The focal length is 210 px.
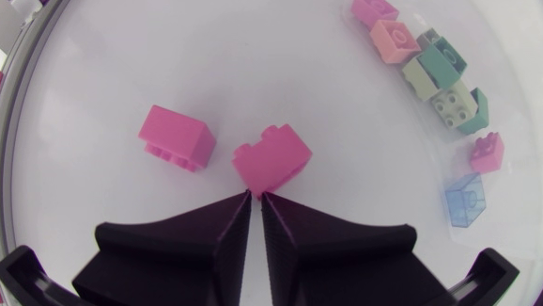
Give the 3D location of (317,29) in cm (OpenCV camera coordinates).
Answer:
(3.9, -9.9, 15.1)

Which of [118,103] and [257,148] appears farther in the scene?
[118,103]

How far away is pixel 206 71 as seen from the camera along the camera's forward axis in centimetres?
13.5

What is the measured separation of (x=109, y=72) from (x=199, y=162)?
0.402 ft

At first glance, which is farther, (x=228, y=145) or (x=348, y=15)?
(x=348, y=15)

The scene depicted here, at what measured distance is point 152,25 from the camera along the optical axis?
0.468 feet

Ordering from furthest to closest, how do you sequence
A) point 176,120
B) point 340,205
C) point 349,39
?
point 349,39, point 340,205, point 176,120

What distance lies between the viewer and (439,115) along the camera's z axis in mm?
142

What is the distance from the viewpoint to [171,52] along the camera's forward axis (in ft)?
0.449

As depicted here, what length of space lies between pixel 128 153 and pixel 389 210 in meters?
0.175

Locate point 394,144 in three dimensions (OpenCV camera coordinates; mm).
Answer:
(86, -5, 133)

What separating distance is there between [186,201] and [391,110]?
0.497 ft

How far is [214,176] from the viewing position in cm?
12.0

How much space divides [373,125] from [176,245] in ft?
0.449

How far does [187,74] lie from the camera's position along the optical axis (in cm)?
13.3

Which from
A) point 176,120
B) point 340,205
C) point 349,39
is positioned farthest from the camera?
point 349,39

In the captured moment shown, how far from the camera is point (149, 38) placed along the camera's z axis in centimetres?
13.9

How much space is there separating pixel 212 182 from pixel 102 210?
0.083 meters

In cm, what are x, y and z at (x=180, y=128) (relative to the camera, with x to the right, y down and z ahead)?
(-4.3, -1.1, 9.4)

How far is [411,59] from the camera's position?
0.126 m

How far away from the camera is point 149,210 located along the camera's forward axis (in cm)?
11.2

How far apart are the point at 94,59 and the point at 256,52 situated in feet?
0.504
